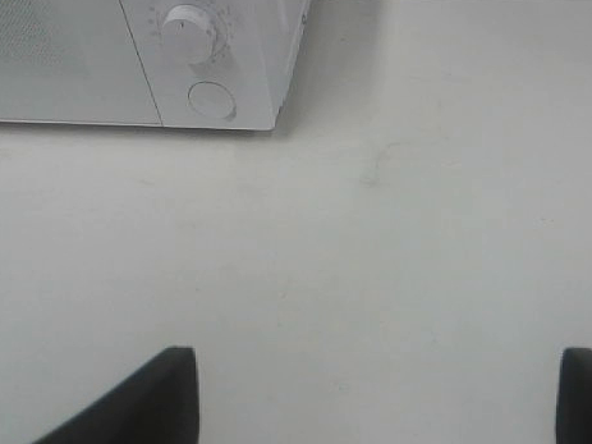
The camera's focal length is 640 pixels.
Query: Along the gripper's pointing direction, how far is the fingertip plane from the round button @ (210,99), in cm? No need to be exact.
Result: 41 cm
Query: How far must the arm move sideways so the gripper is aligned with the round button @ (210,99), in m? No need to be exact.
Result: 0.13 m to the left
